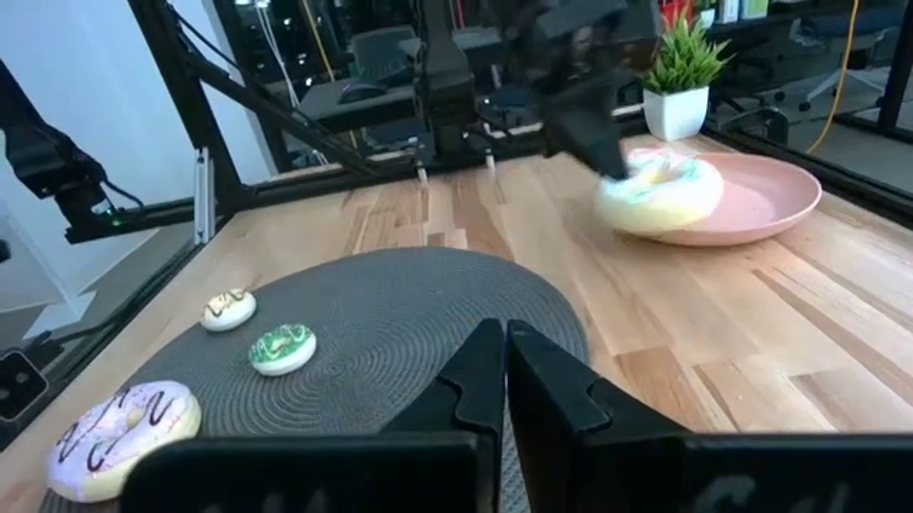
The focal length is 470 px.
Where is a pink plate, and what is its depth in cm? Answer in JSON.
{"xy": [772, 191], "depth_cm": 46.0}
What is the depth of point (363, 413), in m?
0.31
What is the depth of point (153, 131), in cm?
271.9
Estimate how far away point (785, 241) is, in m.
0.40
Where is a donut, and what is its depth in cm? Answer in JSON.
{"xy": [283, 349], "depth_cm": 36.4}
